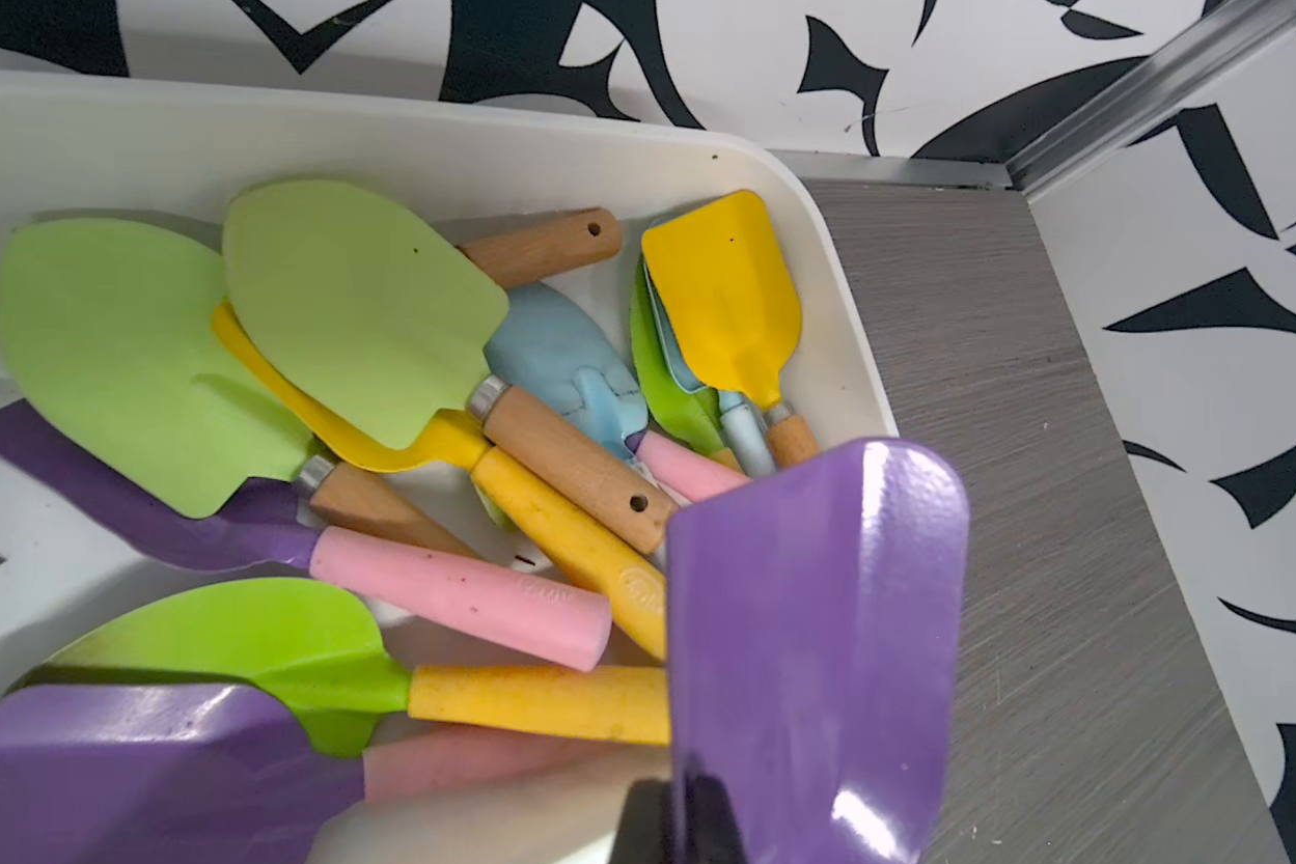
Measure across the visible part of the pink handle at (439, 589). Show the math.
Actual size ≈ 10.0 cm
Edge pixels: (312, 553), (607, 637)
Size in pixels = sqrt((607 - 312)^2 + (637 - 553)^2) = 307 px
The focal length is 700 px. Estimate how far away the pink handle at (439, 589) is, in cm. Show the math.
Depth = focal length * actual size / size in pixels = 700 * 10.0 / 307 = 22.8 cm
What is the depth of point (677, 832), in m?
0.08
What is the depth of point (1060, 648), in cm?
46.1
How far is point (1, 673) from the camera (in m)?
0.20
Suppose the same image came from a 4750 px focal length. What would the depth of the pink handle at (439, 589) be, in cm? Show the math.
Depth = focal length * actual size / size in pixels = 4750 * 10.0 / 307 = 154.7 cm
